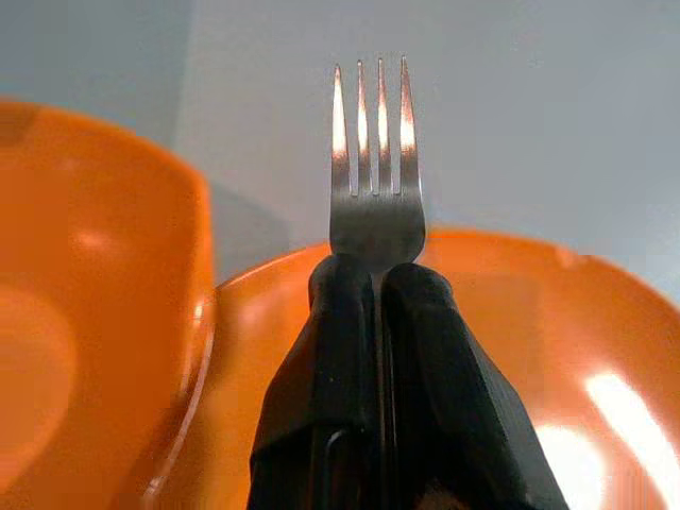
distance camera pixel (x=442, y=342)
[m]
0.068 meters.
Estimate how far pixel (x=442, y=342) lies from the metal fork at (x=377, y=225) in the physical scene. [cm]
5.4 centimeters.
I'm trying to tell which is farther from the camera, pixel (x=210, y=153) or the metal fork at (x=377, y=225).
Pixel (x=210, y=153).
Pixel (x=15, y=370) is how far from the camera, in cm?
14.9 centimeters.
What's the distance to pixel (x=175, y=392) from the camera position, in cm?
12.3 centimeters.
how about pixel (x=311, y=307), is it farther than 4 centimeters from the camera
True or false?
True.
